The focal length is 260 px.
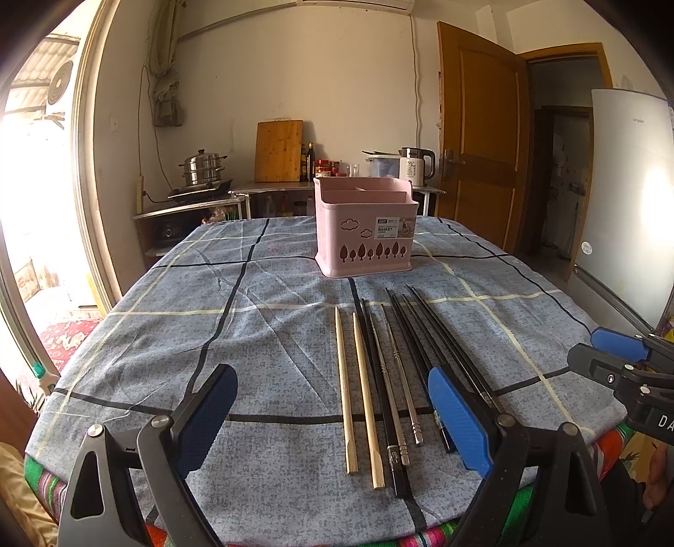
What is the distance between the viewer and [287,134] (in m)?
1.44

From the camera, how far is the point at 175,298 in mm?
321

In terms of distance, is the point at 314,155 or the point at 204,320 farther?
the point at 314,155

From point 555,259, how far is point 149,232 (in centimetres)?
438.8

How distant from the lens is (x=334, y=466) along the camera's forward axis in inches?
5.62

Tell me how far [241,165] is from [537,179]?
3.13 meters

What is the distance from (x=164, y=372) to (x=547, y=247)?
3.96 m

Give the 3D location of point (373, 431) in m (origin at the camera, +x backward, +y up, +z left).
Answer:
(-0.165, -0.097, -0.028)

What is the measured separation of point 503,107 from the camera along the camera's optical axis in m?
1.11

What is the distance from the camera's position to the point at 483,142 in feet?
4.12

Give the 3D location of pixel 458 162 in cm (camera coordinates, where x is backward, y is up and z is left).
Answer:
(-132.4, 82.1, -76.9)

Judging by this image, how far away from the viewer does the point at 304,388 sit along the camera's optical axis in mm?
202

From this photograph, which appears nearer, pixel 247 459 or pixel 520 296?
pixel 247 459

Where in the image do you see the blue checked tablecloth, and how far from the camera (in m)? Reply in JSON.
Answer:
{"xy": [261, 337], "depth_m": 0.256}

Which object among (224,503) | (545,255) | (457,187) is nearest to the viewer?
(224,503)

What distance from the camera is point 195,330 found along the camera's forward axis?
26.6 centimetres

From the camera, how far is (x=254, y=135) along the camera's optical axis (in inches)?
57.56

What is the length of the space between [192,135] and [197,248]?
151.7 centimetres
